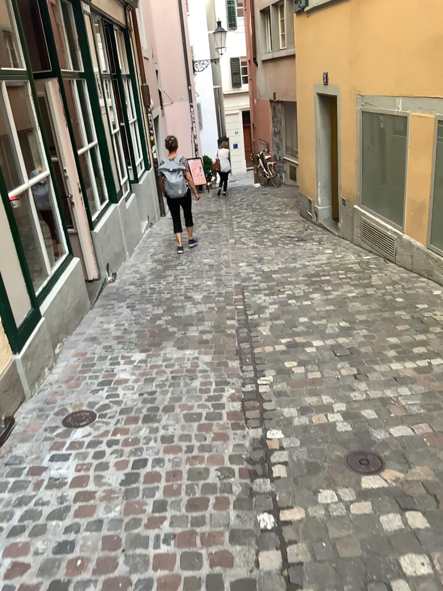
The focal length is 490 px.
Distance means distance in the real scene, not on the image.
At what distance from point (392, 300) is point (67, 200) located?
3.09 m

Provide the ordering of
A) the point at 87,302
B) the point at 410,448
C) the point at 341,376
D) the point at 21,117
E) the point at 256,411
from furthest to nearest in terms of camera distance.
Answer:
the point at 87,302
the point at 21,117
the point at 341,376
the point at 256,411
the point at 410,448

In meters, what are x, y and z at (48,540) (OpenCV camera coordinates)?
(-0.68, 0.99, 1.95)

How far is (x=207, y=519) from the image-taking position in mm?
2020

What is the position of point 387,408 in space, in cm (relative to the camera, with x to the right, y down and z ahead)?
(92, 66, 270)

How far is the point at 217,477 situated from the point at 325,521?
0.53 m

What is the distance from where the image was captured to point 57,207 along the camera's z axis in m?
4.36

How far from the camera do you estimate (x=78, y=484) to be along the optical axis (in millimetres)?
2256

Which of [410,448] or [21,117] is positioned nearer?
[410,448]

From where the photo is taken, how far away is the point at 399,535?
186 centimetres

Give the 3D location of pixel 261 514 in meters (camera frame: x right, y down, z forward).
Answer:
(0.17, 0.93, 2.03)

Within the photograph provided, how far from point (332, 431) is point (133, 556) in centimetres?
118

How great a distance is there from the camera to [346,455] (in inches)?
93.0

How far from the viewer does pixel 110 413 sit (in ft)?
9.37

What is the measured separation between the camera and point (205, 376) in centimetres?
329

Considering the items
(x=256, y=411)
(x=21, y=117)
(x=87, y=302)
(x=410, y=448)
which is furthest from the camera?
(x=87, y=302)

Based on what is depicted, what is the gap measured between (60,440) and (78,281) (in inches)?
86.4

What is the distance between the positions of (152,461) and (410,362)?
1799 mm

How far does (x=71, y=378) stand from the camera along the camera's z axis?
3.32m

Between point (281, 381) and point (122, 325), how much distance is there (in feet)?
5.56

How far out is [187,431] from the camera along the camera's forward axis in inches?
104

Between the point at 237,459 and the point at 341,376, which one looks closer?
the point at 237,459
